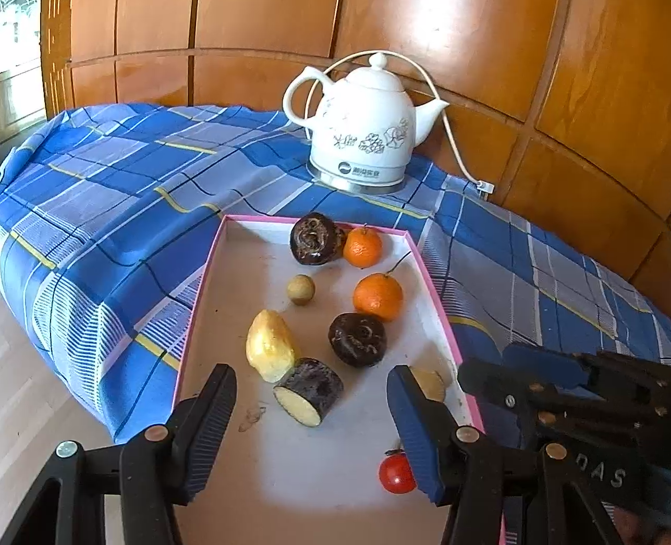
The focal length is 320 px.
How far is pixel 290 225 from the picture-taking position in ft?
1.015

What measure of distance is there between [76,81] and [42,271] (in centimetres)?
116.2

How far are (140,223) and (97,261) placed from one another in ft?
0.223

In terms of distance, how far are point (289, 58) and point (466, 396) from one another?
665mm

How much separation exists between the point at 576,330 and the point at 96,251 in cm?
56.3

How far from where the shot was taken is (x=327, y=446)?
7.07 inches

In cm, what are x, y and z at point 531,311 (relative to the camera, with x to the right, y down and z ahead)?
(23.5, 4.4, 32.9)

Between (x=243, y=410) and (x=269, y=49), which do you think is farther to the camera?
(x=269, y=49)

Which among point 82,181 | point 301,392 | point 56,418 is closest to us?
point 301,392

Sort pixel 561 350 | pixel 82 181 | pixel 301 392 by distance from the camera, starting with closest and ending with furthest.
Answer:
pixel 301 392, pixel 561 350, pixel 82 181

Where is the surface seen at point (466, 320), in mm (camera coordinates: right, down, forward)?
(117, 41, 266)

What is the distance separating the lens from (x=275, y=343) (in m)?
0.196

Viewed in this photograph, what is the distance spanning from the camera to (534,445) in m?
0.079

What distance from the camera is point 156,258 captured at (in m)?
0.246

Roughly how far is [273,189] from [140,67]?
0.745m

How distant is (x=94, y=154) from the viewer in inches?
17.53

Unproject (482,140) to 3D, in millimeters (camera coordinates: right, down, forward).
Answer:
(272, -242, 509)

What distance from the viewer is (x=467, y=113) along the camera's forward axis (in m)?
0.492

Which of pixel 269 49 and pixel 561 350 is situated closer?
pixel 561 350

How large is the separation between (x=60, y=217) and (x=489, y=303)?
530 millimetres

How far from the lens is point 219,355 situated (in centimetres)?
21.3

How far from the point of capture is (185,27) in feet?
1.831

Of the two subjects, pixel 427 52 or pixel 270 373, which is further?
pixel 427 52
